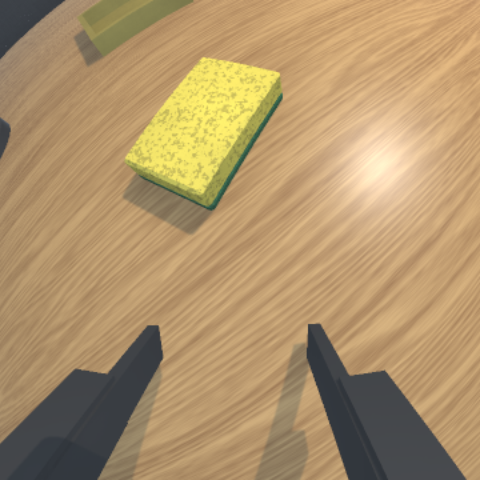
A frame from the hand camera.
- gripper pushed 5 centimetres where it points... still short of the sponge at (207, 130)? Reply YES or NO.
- NO
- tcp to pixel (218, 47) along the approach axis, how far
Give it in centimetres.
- 10.1 centimetres
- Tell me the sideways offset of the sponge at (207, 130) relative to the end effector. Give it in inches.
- 0.6 inches left
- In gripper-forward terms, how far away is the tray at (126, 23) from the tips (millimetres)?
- 122 millimetres
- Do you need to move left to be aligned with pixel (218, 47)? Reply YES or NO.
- YES
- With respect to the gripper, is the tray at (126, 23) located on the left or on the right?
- left
